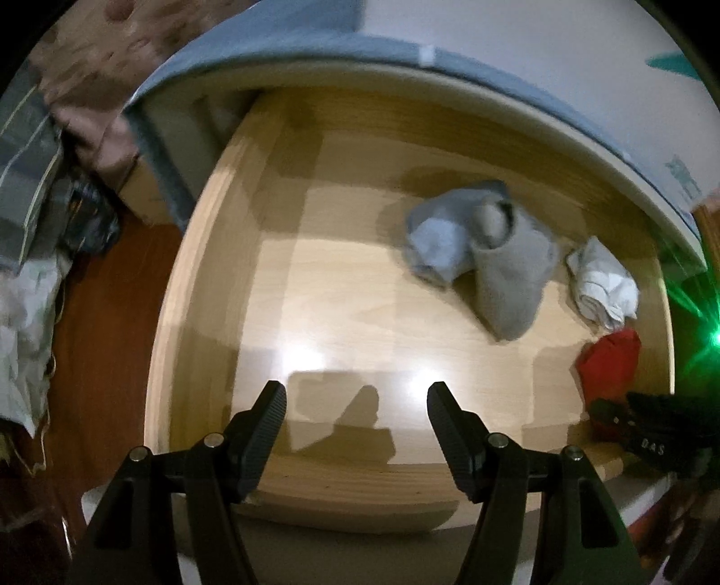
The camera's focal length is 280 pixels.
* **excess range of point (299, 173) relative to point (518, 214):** 73 millimetres
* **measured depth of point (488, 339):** 189 millimetres
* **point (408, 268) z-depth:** 197 millimetres
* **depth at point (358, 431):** 166 millimetres
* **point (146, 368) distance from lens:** 444 millimetres
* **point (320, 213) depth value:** 203 millimetres
